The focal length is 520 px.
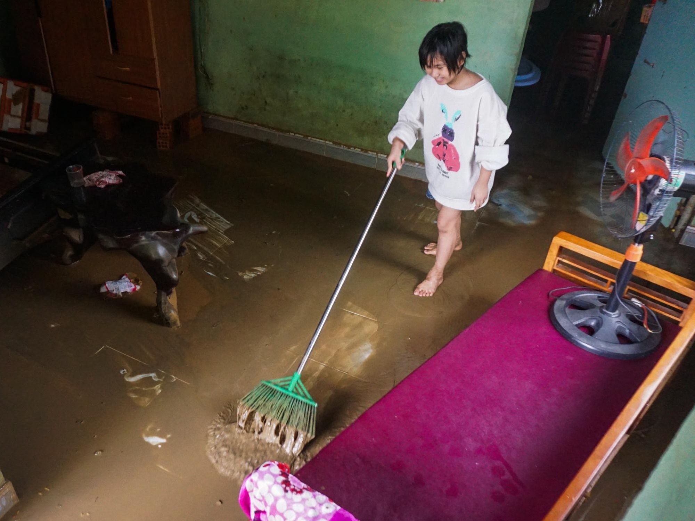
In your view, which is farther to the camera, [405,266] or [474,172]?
[405,266]

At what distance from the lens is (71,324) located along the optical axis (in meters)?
2.39

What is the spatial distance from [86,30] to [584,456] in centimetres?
398

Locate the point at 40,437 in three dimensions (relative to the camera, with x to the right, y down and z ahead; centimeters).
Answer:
(-113, 65, 192)

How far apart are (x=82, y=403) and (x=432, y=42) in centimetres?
194

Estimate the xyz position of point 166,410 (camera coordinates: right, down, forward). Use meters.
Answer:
(-0.71, 0.59, 2.04)

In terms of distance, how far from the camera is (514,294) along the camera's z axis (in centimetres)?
218

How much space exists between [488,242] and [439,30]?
1517 mm

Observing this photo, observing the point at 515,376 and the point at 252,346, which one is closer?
the point at 515,376

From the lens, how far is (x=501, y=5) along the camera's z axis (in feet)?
9.98

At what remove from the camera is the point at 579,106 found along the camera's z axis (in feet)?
16.9

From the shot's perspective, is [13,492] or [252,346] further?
[252,346]

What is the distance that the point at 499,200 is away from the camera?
360cm

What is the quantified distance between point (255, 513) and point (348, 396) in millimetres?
970

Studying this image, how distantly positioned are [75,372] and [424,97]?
191cm

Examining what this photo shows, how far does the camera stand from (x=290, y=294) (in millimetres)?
2643

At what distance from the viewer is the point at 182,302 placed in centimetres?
256

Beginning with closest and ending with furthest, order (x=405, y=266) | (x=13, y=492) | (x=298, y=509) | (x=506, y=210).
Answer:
1. (x=298, y=509)
2. (x=13, y=492)
3. (x=405, y=266)
4. (x=506, y=210)

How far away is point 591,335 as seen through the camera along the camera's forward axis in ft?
6.44

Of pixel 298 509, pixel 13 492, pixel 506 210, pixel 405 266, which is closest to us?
pixel 298 509

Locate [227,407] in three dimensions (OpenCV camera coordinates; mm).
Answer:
(-475, 583, 2057)

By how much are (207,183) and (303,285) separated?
129cm

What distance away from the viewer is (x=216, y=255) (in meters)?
2.90
